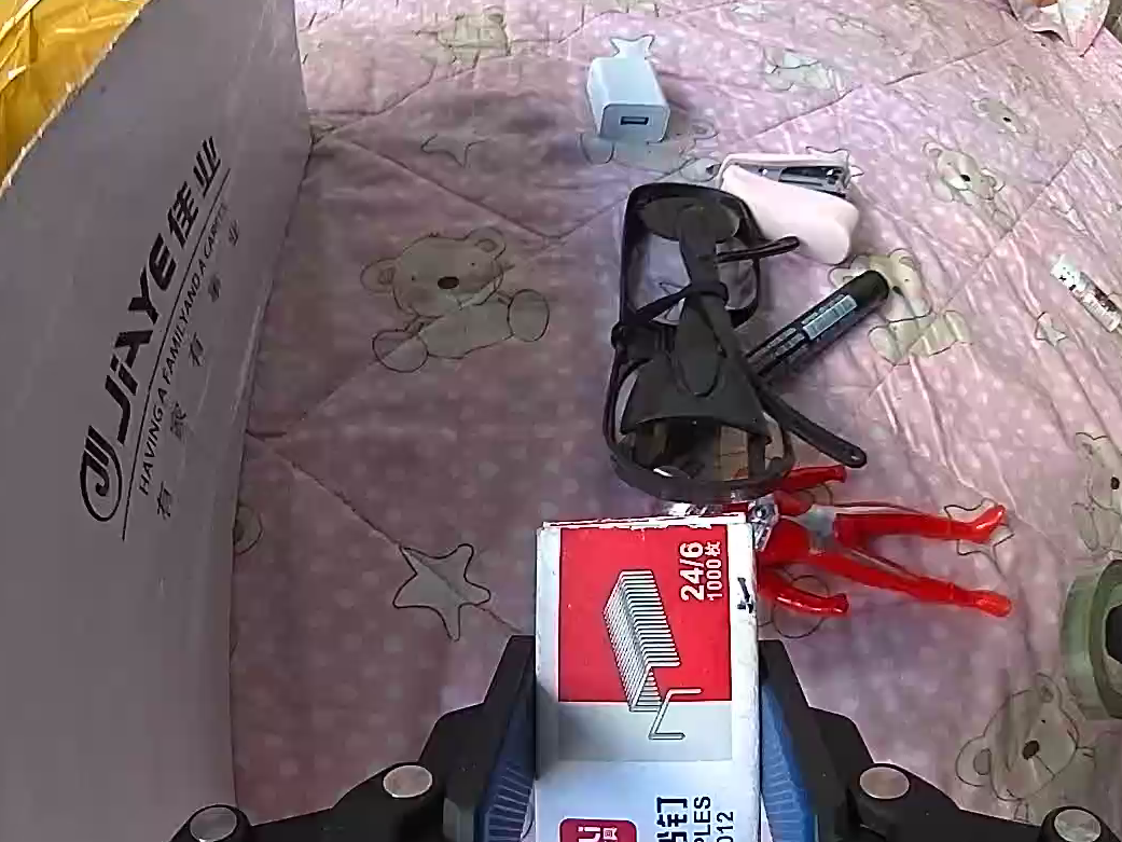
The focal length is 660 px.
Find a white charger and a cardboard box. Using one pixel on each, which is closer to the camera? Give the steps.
White charger: pixel (623, 92), depth ~ 25.4 cm
Cardboard box: pixel (647, 612), depth ~ 10.8 cm
Depths: 10.8 < 25.4
Answer: cardboard box
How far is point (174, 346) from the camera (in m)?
0.13
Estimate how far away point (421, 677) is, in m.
0.16
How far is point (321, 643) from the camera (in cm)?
15.9
